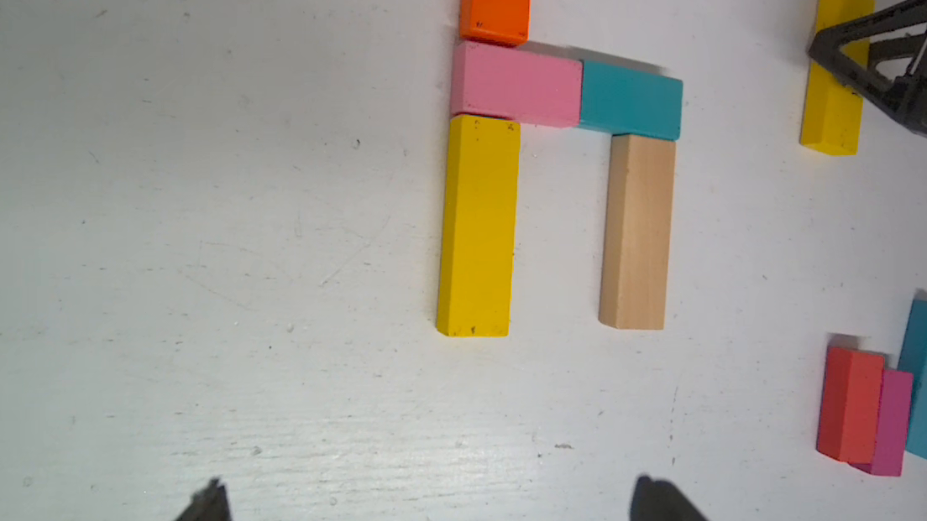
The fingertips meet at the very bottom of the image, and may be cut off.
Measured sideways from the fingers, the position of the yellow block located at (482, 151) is 16 mm to the right.
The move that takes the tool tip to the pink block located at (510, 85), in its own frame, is 29 mm to the right, 16 mm up and 177 mm forward.
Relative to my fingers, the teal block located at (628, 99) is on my right.
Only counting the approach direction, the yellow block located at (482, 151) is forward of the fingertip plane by 162 mm.
